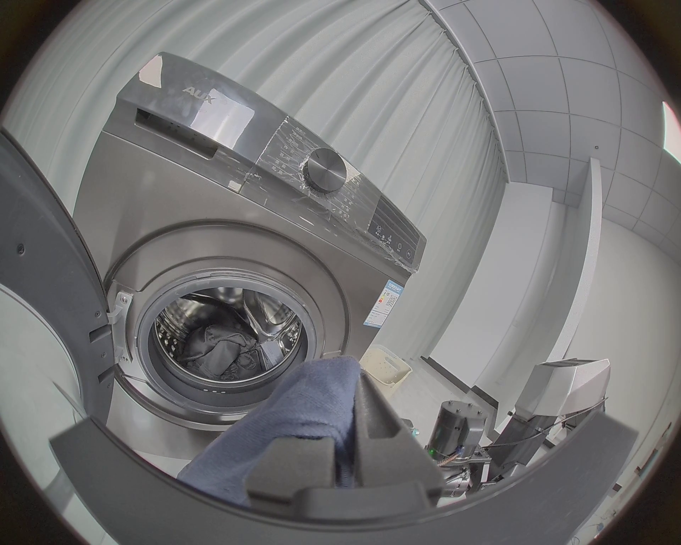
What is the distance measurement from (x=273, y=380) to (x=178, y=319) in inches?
14.08

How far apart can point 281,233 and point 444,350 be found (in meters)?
2.545

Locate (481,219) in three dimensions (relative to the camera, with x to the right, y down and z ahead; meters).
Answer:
(1.619, -0.606, 1.749)

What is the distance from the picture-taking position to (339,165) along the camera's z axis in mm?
230

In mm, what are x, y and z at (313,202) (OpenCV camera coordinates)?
(-36, -93, 234)

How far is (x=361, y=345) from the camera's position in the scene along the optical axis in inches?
16.14

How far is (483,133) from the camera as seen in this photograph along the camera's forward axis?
1327mm

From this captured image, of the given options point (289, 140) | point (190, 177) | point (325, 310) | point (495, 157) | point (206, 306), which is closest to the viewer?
point (190, 177)

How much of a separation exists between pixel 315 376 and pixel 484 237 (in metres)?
2.677

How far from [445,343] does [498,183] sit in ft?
7.380

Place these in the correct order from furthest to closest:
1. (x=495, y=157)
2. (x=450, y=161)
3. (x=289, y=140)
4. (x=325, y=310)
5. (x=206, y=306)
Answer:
1. (x=495, y=157)
2. (x=450, y=161)
3. (x=206, y=306)
4. (x=325, y=310)
5. (x=289, y=140)

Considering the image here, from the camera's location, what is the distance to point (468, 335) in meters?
1.933

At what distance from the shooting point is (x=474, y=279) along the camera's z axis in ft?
6.819

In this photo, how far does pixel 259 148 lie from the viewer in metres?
0.178

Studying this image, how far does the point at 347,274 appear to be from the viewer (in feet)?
1.028

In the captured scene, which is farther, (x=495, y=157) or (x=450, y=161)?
(x=495, y=157)

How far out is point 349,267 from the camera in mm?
308

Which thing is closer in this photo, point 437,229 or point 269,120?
point 269,120

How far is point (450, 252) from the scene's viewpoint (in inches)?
61.37

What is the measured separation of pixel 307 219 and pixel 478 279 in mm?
2580

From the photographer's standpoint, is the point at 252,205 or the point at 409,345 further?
the point at 409,345

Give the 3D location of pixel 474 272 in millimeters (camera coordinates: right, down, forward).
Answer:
(1777, 7, 2107)

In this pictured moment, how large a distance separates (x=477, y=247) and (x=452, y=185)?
1.082 metres
